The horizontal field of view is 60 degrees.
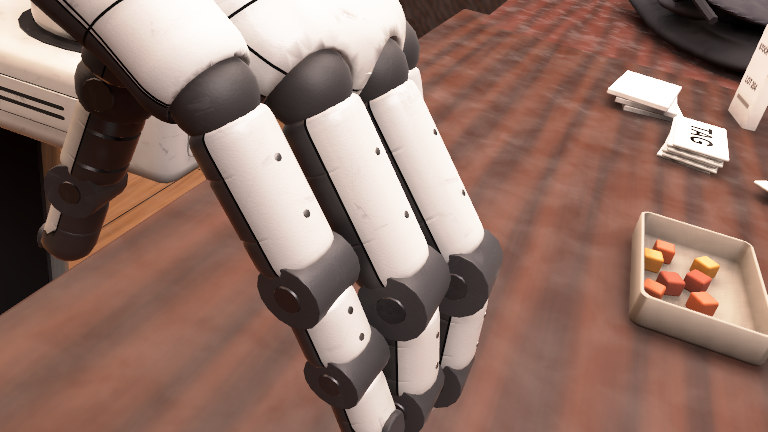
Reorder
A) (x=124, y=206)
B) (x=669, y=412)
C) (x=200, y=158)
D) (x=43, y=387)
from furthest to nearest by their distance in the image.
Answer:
(x=124, y=206) → (x=669, y=412) → (x=43, y=387) → (x=200, y=158)

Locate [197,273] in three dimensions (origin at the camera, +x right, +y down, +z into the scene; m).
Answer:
(-0.118, 0.036, 0.421)

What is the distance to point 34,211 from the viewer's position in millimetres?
807

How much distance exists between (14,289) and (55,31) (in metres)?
0.415

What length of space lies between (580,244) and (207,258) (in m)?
0.296

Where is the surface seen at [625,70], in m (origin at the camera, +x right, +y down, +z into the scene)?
(0.391, -0.235, 1.078)

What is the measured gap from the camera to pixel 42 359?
1.109 ft

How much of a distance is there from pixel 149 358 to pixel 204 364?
0.029 metres

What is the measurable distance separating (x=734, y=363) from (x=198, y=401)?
341 mm

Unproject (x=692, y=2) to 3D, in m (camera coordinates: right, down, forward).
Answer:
(0.577, -0.399, 1.246)

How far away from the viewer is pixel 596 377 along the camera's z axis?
40.3cm

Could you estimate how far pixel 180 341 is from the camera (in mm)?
367

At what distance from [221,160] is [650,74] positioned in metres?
1.066

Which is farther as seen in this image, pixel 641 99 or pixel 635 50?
pixel 635 50

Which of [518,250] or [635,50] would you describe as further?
[635,50]

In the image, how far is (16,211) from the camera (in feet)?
2.556

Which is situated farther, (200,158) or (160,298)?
(160,298)

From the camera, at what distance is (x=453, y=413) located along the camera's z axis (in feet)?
1.168

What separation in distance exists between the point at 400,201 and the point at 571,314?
0.308 meters

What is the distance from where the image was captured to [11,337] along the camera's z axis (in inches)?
13.67

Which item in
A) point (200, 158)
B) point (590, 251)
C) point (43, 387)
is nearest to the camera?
point (200, 158)

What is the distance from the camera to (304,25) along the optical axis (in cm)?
16.4

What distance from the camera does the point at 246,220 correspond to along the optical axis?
0.158m
